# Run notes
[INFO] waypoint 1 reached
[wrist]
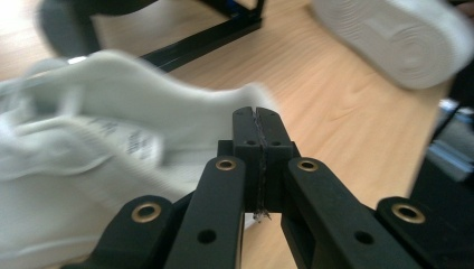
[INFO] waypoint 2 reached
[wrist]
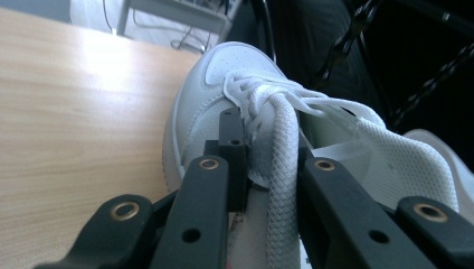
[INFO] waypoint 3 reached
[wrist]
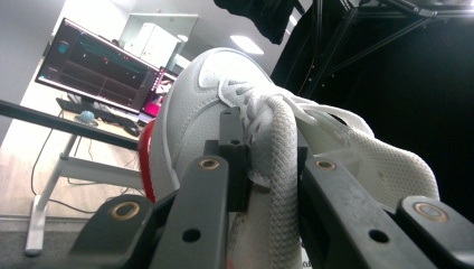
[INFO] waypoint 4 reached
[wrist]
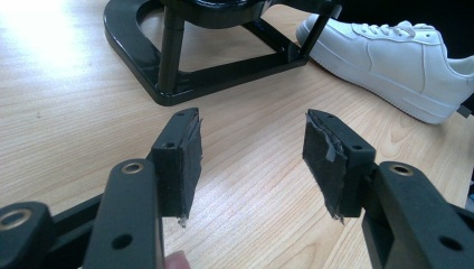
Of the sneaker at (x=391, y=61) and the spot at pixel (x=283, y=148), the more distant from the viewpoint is the sneaker at (x=391, y=61).
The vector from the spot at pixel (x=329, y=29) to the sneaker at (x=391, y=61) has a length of 10.8 cm.
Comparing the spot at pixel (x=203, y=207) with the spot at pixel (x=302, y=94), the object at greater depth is the spot at pixel (x=302, y=94).
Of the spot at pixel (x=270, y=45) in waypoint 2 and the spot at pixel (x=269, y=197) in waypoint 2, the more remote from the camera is the spot at pixel (x=270, y=45) in waypoint 2.
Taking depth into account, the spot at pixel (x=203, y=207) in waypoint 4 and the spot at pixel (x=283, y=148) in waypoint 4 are 10.8 cm apart.
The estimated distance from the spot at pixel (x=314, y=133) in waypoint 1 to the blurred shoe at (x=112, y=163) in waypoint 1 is 19.9 cm.
